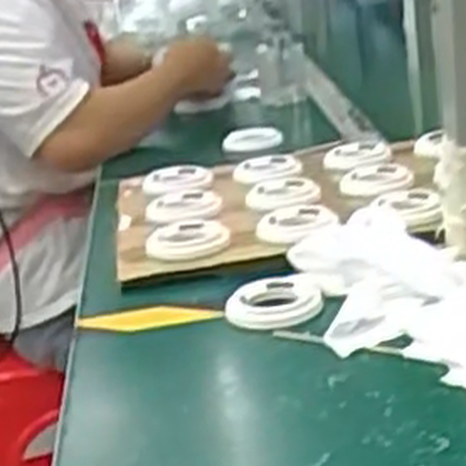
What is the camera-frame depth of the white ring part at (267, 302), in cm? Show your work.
Edges: (224, 309), (324, 297)
Actual size across the line of sight ≈ 7.7 cm
Size in pixels = √((324 - 224)² + (309 - 297)²) = 101 px
Focal length ≈ 1070 px
Depth = focal length · actual size / size in pixels = 1070 · 7.7 / 101 = 81.6 cm
